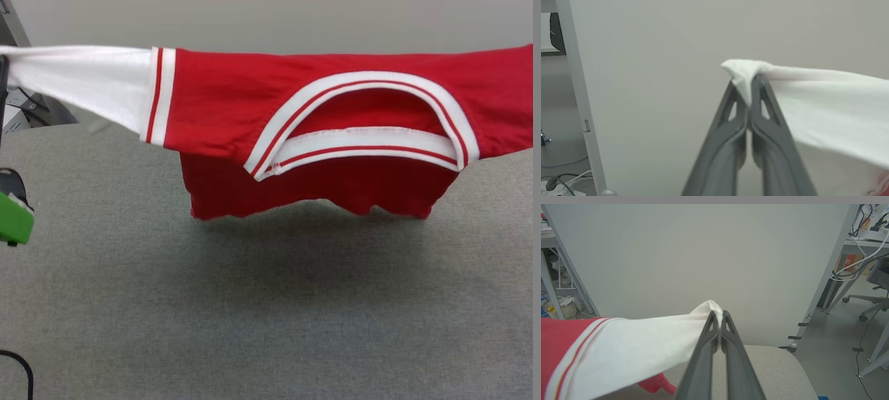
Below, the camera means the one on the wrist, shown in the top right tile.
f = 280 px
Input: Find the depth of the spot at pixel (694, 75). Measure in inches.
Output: 24.1 inches.
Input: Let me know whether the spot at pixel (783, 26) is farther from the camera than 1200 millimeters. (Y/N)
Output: N.
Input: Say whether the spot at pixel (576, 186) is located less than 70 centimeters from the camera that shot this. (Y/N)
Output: N.
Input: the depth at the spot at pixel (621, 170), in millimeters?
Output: 727 millimeters.
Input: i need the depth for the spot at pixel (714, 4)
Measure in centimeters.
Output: 54.6 centimeters.
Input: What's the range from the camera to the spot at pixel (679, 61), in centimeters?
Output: 59.8 centimeters.
